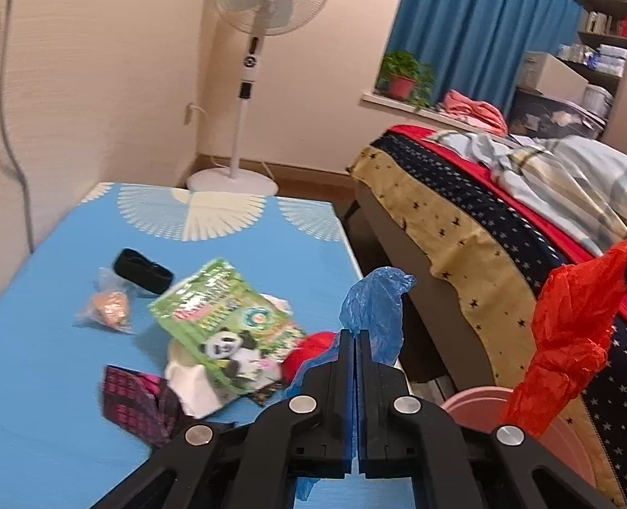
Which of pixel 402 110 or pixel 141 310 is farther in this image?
pixel 402 110

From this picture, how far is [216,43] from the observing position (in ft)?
4.000

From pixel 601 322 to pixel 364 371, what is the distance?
0.160m

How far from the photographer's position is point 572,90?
1.683 meters

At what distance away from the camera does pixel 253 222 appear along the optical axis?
51.8 cm

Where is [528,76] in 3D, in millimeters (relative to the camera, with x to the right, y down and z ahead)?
(1526, -1336, 1801)

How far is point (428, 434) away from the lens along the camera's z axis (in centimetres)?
6.4

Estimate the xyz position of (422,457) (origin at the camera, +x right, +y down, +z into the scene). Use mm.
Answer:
(22, 44, 59)

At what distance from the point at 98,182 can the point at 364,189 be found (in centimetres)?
88.2

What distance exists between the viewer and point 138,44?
1.723 ft

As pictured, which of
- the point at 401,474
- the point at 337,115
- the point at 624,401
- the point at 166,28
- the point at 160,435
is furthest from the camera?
the point at 337,115

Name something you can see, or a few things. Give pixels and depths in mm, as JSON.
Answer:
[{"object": "blue bag", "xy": [375, 306], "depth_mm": 122}]

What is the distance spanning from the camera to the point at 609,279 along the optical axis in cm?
13.2

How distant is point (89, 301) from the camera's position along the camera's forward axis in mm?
300

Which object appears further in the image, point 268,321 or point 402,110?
point 402,110

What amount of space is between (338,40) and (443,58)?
3.454 ft

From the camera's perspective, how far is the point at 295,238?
499mm

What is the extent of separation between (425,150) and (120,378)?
833 mm
